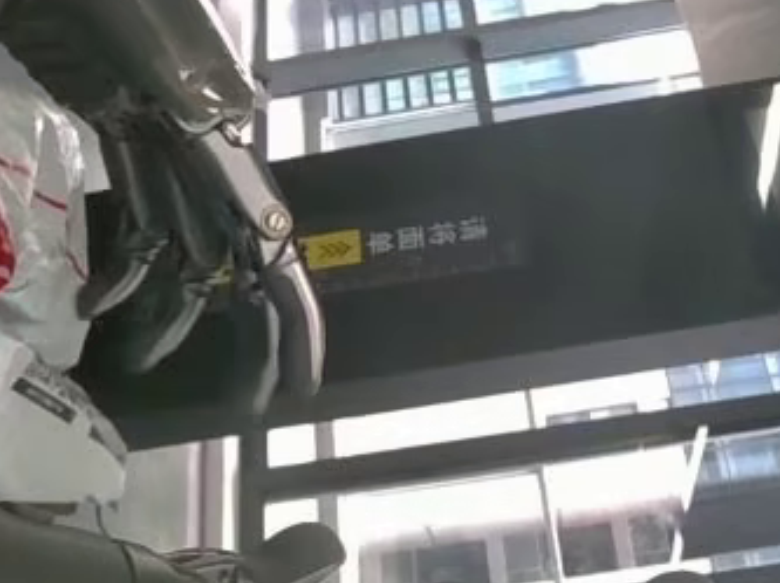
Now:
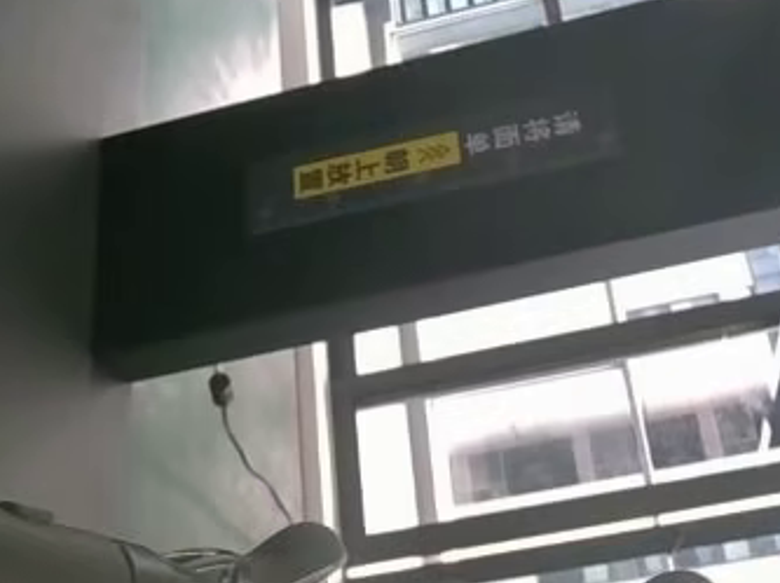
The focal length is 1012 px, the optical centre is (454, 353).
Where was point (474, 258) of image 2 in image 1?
[378, 359]
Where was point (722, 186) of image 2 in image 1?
[634, 300]
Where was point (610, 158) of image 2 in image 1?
[523, 265]
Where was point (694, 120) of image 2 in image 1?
[609, 233]
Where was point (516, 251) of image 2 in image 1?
[422, 354]
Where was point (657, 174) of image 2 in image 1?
[569, 284]
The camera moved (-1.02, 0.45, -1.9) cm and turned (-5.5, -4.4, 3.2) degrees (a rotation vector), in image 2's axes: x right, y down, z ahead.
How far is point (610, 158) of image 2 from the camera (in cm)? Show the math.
In image 1: (523, 265)
Lens distortion: small
Corrected for the turn = (523, 265) rotated by (5.5, 4.4, -3.2) degrees = (595, 159)
Disparity in x = 595 - 610 = -15 px
Pixels from centre = 595 - 454 = 141 px
Depth = (focal length * move right - pixels from centre * move ahead) / disparity = (1012 * (-1.02) - 141 * (-1.9)) / (-15) = (-1032.24 - (-267.9)) / (-15) = -764.34 / (-15) = 51.0 cm
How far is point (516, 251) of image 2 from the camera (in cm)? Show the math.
In image 1: (422, 354)
Lens distortion: small
Corrected for the turn = (422, 354) rotated by (5.5, 4.4, -3.2) degrees = (497, 256)
Disparity in x = 497 - 516 = -19 px
Pixels from centre = 497 - 454 = 43 px
Depth = (focal length * move right - pixels from centre * move ahead) / disparity = (1012 * (-1.02) - 43 * (-1.9)) / (-19) = (-1032.24 - (-81.7)) / (-19) = -950.54 / (-19) = 50.0 cm
